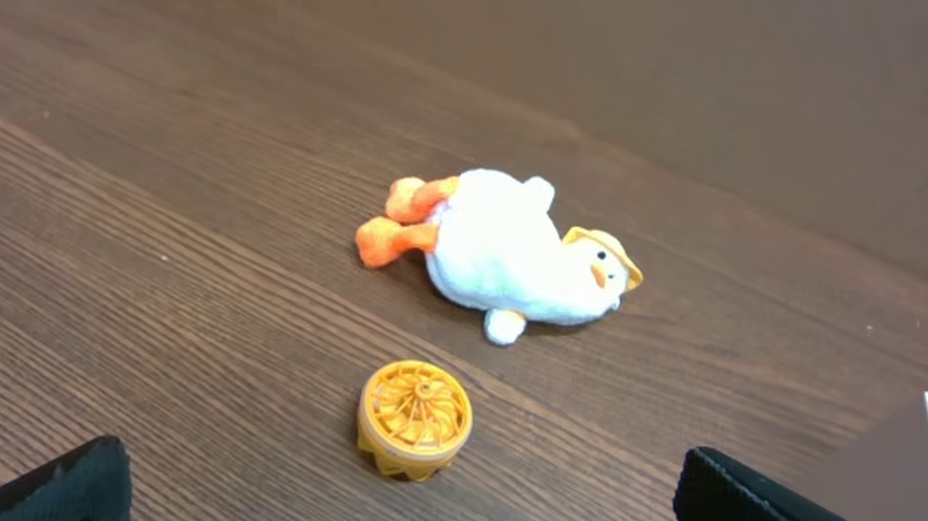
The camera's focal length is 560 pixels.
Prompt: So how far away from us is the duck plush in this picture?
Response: Approx. 30.9 cm

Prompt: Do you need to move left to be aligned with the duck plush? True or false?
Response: False

